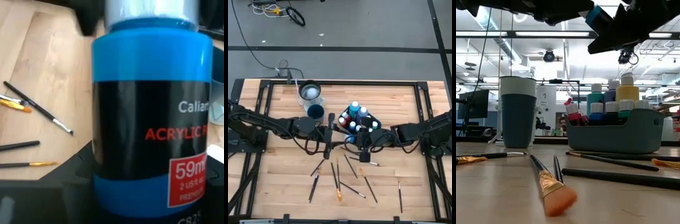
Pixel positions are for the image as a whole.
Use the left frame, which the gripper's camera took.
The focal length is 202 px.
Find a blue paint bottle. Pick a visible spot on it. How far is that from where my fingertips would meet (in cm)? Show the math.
Where the fingertips would meet: pixel (137, 147), depth ≈ 10.9 cm
Blue paint bottle: pixel (151, 105), depth ≈ 5.5 cm
Forward = object depth - fingertip depth = 5.5 - 10.9 = -5.4 cm
Right of the fingertips ≈ -0.2 cm
Down from the fingertips ≈ -2.0 cm
Total distance = √(forward² + right² + down²) = √((-5.4)² + (-0.2)² + (-2.0)²) = 5.8 cm
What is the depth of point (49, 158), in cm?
26.8
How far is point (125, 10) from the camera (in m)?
0.060
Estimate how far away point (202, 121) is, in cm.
6.1
